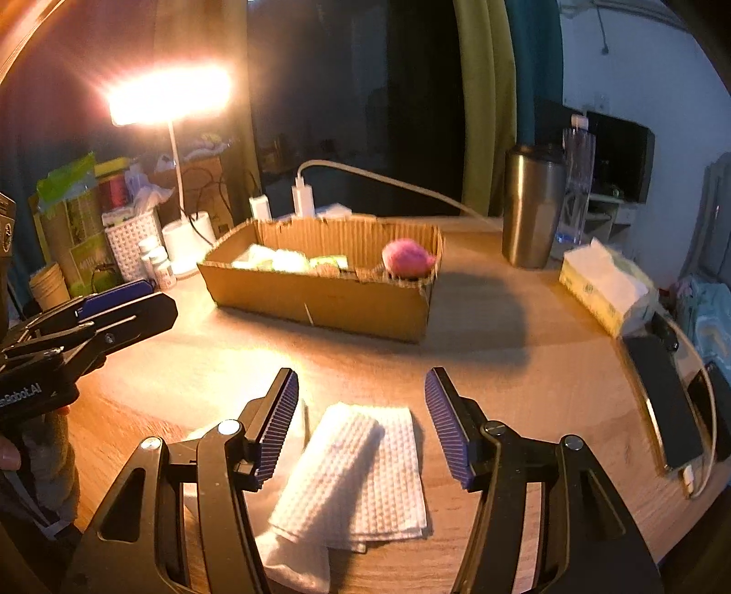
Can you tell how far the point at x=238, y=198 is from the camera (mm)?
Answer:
538 mm
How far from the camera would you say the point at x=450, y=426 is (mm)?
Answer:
83 mm
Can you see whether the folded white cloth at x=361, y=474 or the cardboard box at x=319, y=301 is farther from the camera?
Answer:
the cardboard box
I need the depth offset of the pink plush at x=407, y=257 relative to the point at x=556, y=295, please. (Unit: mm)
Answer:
-46 mm
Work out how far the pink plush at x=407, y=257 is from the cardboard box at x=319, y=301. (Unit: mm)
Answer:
87 mm
